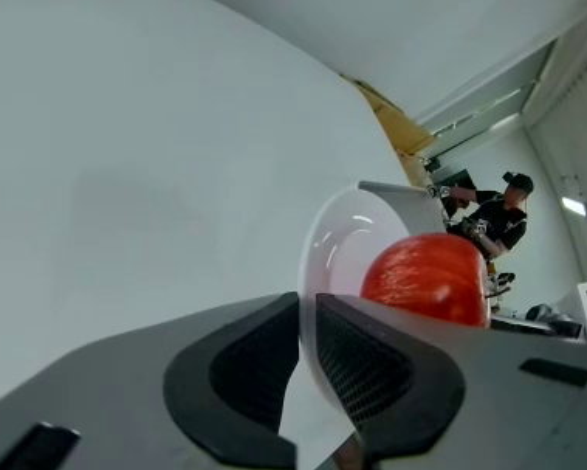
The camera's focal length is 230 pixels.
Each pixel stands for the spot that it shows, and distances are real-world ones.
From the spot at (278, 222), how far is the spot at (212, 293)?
Looks like 9.0 centimetres.
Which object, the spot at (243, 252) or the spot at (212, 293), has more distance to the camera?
My answer is the spot at (243, 252).
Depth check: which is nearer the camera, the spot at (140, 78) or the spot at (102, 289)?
The spot at (102, 289), I think.
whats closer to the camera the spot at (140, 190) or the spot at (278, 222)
It's the spot at (140, 190).
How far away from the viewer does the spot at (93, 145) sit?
12.8 centimetres, roughly.
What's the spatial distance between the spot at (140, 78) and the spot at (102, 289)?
My estimate is 17.8 centimetres.
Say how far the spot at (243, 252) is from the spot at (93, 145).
Approximately 13.9 centimetres.
